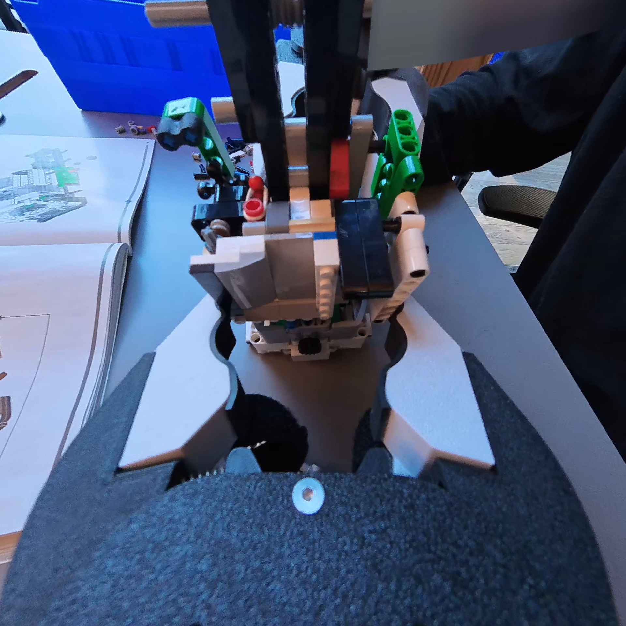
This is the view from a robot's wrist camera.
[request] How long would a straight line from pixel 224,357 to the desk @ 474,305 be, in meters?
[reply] 0.233
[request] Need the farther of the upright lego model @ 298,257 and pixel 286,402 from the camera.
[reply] pixel 286,402
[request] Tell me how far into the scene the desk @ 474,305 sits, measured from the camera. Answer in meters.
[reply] 0.238
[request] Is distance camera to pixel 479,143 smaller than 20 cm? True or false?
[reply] false
